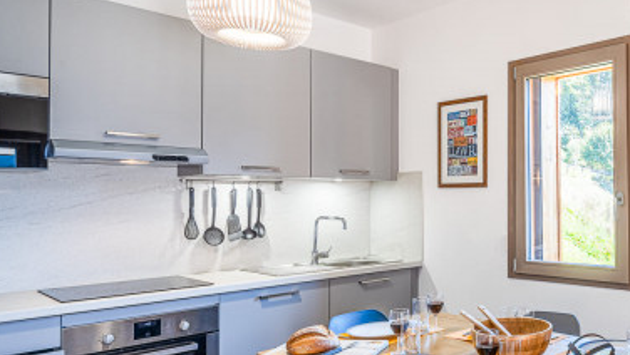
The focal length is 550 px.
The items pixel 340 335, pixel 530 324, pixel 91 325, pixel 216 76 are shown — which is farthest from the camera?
pixel 216 76

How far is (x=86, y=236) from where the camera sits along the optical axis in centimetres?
308

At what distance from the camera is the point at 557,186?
2890 mm

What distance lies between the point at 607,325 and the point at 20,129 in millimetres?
2828

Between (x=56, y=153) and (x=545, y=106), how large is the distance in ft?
7.91

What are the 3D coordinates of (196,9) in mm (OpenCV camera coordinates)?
(-398, -606, 2215)

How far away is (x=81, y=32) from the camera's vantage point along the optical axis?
2.81 metres

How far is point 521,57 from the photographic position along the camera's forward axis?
304 cm

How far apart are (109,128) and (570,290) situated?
243cm

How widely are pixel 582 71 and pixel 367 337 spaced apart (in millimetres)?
1858

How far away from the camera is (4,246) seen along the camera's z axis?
2.88m

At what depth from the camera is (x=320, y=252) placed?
12.6 ft

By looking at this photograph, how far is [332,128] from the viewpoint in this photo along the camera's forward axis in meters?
3.55

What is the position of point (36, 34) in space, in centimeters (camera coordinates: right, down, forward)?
(-113, -59, 271)

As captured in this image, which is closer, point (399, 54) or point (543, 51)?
point (543, 51)

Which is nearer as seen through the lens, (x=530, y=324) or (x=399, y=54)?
(x=530, y=324)

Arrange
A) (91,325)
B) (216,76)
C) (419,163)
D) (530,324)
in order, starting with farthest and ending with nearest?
(419,163) > (216,76) > (91,325) > (530,324)

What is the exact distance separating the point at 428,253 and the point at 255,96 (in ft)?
4.85

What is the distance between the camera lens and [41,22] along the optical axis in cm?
272

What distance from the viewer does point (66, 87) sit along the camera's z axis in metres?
2.75

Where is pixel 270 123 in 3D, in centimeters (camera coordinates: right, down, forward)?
(-22, -30, 330)

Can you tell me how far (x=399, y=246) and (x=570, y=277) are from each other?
1363 millimetres

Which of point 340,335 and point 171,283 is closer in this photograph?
point 340,335
